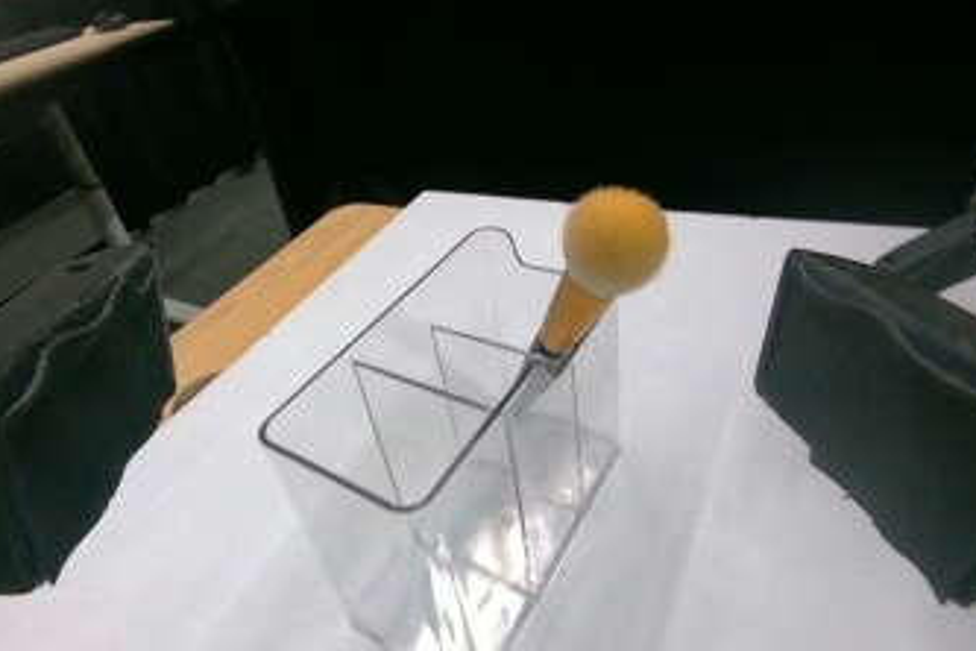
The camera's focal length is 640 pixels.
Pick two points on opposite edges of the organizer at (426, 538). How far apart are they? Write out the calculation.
True size ≈ 13.4 cm
Opposite edges: (335, 582), (614, 322)
Size in pixels = √((614 − 335)² + (582 − 322)²) = 381 px
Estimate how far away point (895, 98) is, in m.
0.827
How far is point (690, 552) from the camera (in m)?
0.239
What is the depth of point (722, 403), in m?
0.294
